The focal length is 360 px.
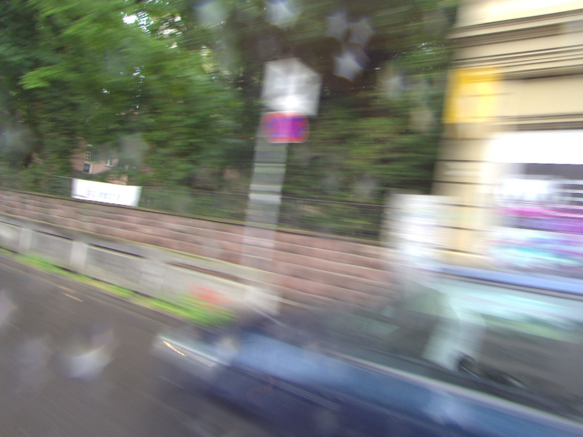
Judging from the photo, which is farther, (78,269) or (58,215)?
(58,215)

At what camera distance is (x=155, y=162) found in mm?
9772

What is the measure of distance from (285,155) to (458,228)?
3590mm

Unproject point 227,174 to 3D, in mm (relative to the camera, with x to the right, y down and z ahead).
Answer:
(-1610, -1067, 9184)

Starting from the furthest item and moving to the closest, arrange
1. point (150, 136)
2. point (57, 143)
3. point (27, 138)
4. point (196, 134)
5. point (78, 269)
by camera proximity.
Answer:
1. point (27, 138)
2. point (57, 143)
3. point (150, 136)
4. point (196, 134)
5. point (78, 269)

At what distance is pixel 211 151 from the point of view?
9098 mm

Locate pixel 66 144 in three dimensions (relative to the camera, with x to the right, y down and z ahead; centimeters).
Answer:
(-748, -238, 1228)

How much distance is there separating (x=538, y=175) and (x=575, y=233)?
0.87m

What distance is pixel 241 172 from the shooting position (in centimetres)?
792

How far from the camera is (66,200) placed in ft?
35.9

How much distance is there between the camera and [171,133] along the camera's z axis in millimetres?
9639

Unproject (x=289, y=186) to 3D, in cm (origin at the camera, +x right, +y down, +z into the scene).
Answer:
(-3, -61, 731)

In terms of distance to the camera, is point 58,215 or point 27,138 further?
point 27,138

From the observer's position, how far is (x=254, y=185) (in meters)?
7.80

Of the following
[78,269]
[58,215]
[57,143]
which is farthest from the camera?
[57,143]

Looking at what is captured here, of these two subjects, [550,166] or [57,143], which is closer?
[550,166]

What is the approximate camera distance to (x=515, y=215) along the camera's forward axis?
503 cm

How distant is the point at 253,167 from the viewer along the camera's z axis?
312 inches

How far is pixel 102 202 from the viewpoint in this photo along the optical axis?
32.4 feet

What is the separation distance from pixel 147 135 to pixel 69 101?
3773 mm

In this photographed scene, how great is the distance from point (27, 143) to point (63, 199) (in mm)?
7722

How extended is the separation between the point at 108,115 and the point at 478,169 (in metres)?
11.3

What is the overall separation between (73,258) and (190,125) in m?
4.21
